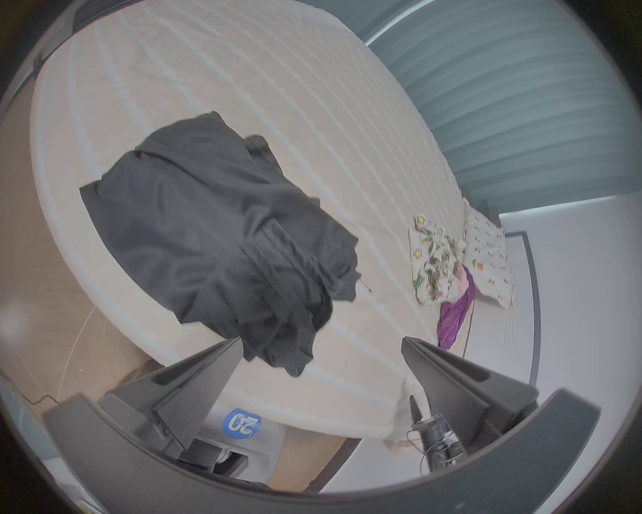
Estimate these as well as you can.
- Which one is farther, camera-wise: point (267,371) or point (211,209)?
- point (267,371)
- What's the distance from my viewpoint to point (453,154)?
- 41.9 inches
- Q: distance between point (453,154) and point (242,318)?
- 68.0 inches
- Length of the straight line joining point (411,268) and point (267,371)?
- 15.1 inches
